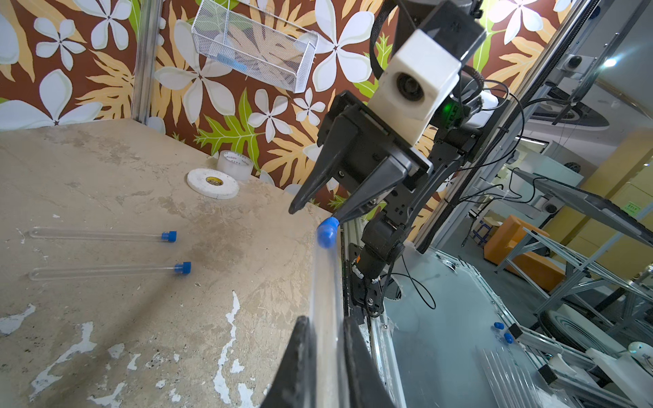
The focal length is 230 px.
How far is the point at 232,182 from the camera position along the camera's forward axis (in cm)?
62.1

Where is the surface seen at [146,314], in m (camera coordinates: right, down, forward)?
(-0.222, 0.132, 0.284)

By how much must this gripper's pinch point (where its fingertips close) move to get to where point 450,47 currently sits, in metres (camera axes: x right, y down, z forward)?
(0.064, -0.124, 0.021)

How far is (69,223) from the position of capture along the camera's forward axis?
33.5cm

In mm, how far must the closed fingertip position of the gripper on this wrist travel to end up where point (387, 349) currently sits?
382

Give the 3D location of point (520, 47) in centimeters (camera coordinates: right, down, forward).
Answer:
(52.3, -38.5, 61.1)

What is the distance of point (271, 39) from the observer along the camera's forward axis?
2.094ft

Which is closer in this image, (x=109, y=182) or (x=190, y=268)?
(x=190, y=268)

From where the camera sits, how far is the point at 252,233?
500 millimetres

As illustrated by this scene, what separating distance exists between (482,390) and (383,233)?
0.321 m

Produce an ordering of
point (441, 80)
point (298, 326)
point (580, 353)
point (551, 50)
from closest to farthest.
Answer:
point (298, 326), point (441, 80), point (551, 50), point (580, 353)

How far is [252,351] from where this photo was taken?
12.08 inches

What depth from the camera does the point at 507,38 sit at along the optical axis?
1.990ft

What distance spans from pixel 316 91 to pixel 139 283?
60.0cm

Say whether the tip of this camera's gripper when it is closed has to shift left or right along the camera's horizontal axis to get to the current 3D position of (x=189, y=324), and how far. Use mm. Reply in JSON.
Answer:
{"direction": "left", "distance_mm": 176}

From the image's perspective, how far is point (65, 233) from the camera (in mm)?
321

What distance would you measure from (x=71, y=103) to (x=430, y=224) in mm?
1046

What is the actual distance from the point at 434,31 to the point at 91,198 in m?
0.533

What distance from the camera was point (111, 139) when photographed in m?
0.552

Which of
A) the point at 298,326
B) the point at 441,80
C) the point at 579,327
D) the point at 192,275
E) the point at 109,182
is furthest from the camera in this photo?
the point at 579,327

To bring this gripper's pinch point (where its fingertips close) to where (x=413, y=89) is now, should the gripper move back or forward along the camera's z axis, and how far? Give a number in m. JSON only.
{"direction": "forward", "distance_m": 0.034}

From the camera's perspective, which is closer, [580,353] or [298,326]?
[298,326]

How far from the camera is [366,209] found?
208 millimetres

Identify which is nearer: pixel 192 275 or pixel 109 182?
pixel 192 275

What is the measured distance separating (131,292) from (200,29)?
0.586 meters

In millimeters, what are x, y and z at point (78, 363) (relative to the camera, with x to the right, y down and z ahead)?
(-242, 149, 225)

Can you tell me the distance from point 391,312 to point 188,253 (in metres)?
0.413
